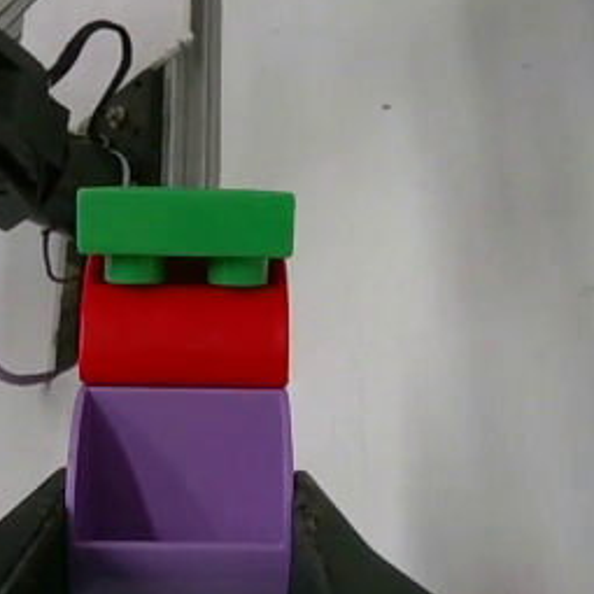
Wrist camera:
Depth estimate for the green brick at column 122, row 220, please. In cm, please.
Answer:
13.4 centimetres
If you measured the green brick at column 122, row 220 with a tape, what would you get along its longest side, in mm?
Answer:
31 millimetres
